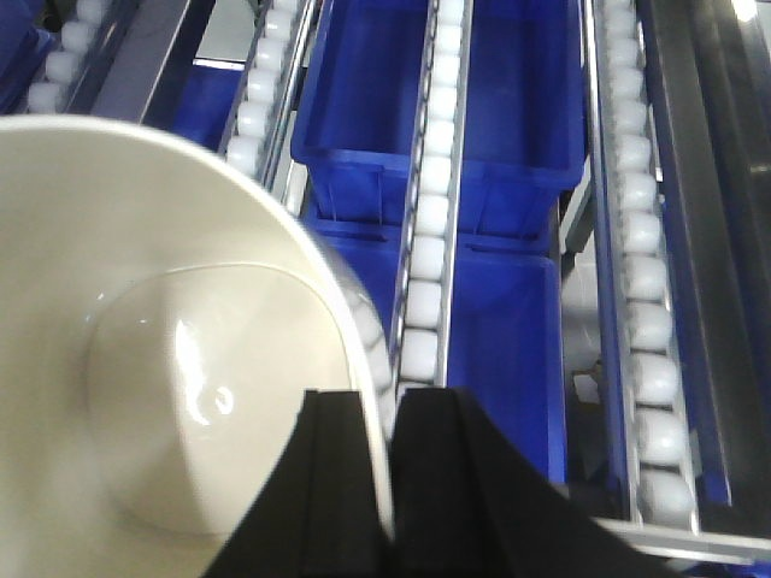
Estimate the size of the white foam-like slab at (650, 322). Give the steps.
Physical size ≈ 3.0 cm
Opposite edges: (650, 304), (650, 351)
Size in pixels = 351 - 304 = 47 px
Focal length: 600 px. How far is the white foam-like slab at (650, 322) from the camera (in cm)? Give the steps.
Depth = focal length * physical size / size in pixels = 600 * 3.0 / 47 = 38.3 cm
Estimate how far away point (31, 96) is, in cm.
45.3
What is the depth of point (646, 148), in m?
0.458
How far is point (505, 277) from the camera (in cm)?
84.8
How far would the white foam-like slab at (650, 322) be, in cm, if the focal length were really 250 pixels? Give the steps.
Depth = focal length * physical size / size in pixels = 250 * 3.0 / 47 = 16.0 cm
